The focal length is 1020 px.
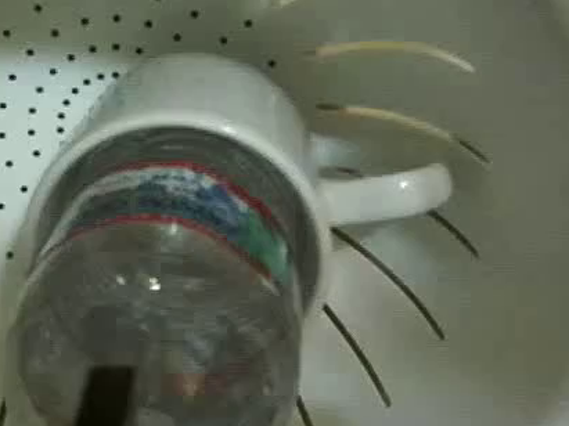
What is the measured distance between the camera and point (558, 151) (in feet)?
0.779

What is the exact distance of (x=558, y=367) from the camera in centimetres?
25.4

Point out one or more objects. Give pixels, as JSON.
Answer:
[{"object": "clear bottle", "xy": [164, 310]}, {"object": "white mug", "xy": [218, 89]}]

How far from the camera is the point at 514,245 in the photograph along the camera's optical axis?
259 mm

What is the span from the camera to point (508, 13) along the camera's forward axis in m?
0.228

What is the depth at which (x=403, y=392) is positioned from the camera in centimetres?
28.6

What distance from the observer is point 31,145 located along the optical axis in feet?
0.920

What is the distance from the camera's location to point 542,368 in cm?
25.8

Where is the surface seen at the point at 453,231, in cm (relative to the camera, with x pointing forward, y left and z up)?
(27.3, -4.4, -0.5)

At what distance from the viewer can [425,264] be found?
279 mm

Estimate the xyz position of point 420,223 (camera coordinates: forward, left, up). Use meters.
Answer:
(0.278, -0.036, -0.003)

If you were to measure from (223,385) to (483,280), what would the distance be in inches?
4.20

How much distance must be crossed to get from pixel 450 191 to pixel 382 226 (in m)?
0.035
